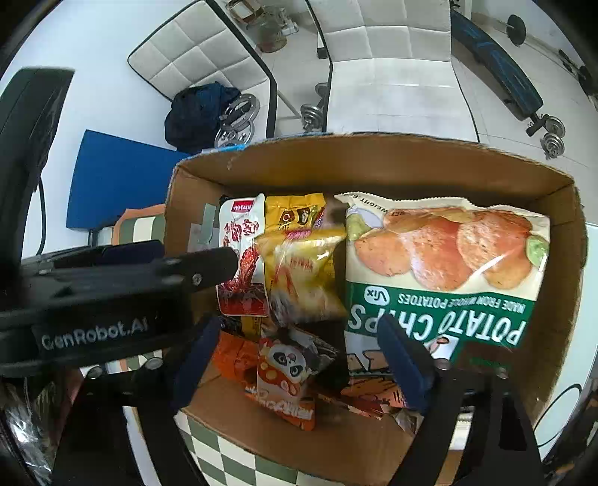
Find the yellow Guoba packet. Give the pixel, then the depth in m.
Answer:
(302, 277), 0.156 m

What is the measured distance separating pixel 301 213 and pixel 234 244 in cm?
6.9

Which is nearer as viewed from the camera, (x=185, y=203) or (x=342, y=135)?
(x=342, y=135)

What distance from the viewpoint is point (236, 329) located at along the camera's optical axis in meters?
0.23

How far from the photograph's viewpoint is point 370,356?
5.20 inches

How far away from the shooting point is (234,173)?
0.635 ft

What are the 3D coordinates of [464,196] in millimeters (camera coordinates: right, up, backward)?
(139, 48, -150)

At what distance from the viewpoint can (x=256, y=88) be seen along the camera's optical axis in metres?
0.64

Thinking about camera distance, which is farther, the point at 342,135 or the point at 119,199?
the point at 119,199

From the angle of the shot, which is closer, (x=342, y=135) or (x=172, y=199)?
(x=342, y=135)

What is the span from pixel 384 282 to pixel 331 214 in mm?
108

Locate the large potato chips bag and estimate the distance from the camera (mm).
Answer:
[445, 277], 112 mm

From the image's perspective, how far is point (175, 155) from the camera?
2.101 feet

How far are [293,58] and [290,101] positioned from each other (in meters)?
0.43

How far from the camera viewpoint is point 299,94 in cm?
101.4

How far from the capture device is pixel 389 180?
0.533ft

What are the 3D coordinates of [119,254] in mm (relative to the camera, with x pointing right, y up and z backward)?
(-123, 0, -124)

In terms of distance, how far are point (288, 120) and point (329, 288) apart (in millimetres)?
1114

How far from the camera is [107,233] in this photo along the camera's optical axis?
457mm
